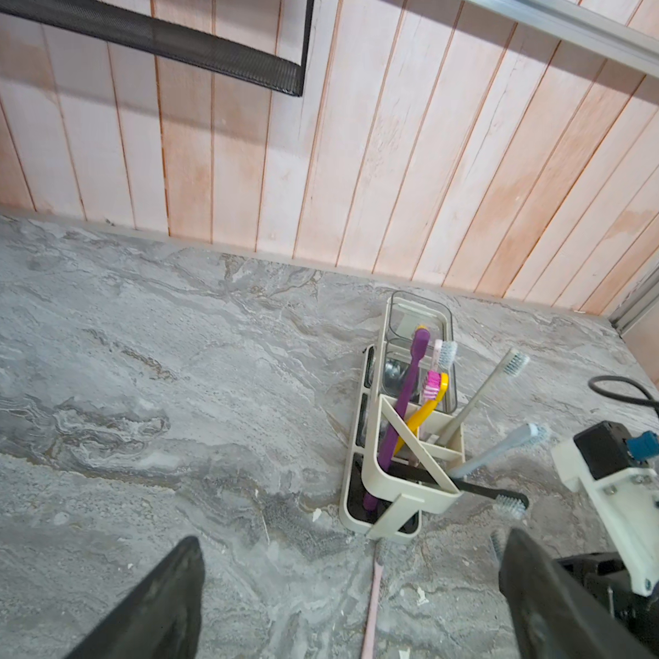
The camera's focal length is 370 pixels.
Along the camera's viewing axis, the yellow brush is 25.4 cm out.
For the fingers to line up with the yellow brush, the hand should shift 6.1 cm right.
